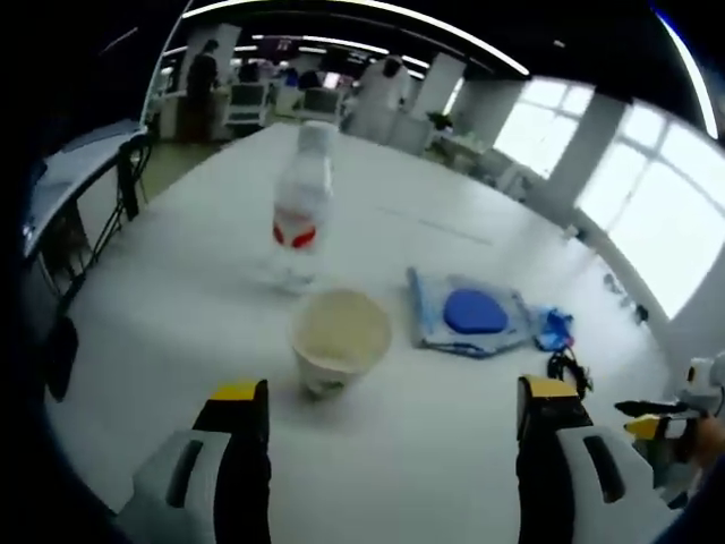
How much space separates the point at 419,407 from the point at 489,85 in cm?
605.6

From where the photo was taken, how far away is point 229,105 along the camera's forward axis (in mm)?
1630

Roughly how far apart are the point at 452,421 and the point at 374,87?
8.469ft

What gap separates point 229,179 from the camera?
1.243ft

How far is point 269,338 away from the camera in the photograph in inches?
8.28

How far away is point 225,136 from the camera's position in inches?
88.17

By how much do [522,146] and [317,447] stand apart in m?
4.22

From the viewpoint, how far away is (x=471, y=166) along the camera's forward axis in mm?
2817

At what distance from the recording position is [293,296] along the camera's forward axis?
25.6 centimetres

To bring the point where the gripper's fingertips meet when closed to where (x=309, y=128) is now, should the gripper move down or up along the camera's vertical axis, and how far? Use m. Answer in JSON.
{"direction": "up", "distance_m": 0.166}

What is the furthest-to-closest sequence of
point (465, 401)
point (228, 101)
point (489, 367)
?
1. point (228, 101)
2. point (489, 367)
3. point (465, 401)

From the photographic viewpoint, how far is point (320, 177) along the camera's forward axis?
18.2 cm

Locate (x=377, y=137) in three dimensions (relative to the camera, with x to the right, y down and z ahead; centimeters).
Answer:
(-5.1, -77.9, 116.5)

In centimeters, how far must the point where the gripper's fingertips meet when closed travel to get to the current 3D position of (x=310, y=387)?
8.9

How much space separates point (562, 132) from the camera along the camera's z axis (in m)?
2.16

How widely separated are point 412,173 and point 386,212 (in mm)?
347

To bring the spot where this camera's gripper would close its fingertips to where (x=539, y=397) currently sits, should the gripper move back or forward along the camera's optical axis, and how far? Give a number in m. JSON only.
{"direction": "back", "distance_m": 0.054}

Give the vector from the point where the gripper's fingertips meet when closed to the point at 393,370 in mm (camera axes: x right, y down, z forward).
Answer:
(9, 42, 110)

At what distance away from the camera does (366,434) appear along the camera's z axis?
7.00 inches

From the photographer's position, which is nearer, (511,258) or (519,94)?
(511,258)

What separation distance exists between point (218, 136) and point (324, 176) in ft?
11.60

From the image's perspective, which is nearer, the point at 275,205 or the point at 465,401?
the point at 275,205

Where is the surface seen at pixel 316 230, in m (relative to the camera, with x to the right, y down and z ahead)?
(-0.064, -0.044, 0.208)

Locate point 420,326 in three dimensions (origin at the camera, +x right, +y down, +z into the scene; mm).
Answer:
(39, 55, 271)

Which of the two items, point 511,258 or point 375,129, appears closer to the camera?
point 511,258

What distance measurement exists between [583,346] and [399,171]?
69.8 cm

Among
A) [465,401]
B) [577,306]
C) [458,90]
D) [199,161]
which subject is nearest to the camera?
[465,401]
